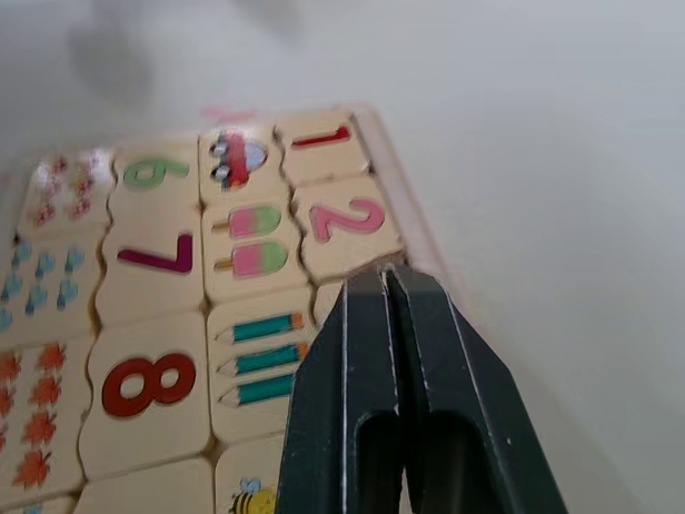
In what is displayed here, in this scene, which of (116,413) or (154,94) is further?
(154,94)

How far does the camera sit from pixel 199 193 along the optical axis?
0.448ft

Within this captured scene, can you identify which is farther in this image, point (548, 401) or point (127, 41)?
point (127, 41)

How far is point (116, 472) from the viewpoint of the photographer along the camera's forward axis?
0.090 metres

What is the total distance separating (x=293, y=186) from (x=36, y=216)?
3.21 inches

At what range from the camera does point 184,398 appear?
0.323 feet

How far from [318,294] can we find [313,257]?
12mm

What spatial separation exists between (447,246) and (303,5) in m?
0.157

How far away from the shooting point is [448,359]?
0.064 m

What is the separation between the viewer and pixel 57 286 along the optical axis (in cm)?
11.8

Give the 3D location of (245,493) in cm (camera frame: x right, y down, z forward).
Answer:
(-2.0, 4.8, 8.7)

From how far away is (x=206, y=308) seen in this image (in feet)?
0.368

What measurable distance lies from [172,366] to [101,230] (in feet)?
0.177

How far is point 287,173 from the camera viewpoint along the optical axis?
140mm

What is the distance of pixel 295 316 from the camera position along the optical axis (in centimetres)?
11.0

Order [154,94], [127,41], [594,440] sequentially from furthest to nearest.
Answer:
1. [127,41]
2. [154,94]
3. [594,440]

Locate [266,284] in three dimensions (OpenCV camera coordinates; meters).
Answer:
(-0.020, 0.007, 0.116)

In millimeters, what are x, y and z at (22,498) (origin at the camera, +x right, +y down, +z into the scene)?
(-66, 50, 88)

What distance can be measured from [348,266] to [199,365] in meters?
0.045

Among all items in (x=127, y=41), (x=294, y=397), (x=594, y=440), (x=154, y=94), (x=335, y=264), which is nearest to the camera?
(x=294, y=397)

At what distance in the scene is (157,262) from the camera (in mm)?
121

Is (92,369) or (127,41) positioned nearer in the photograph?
(92,369)

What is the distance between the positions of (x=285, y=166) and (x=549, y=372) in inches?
3.84
